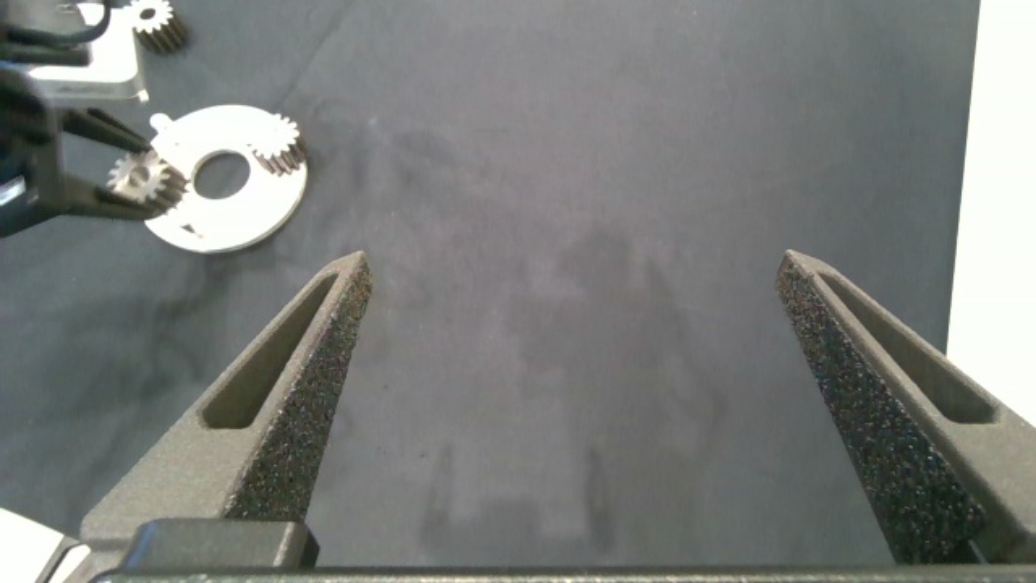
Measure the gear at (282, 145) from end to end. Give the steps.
Physical span ~ 4.1 cm
Edge pixels: (262, 165), (298, 130)
Span in the image = sqrt((298 - 262)**2 + (165 - 130)**2) = 50 px
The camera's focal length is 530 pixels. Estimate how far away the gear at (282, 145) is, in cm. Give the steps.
Distance = focal length * physical span / span in the image = 530 * 4.1 / 50 = 43.5 cm
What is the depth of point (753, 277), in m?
0.438
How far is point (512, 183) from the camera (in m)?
0.459
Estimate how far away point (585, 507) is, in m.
0.376
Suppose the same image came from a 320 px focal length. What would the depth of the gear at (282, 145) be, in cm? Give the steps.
Distance = focal length * physical span / span in the image = 320 * 4.1 / 50 = 26.2 cm
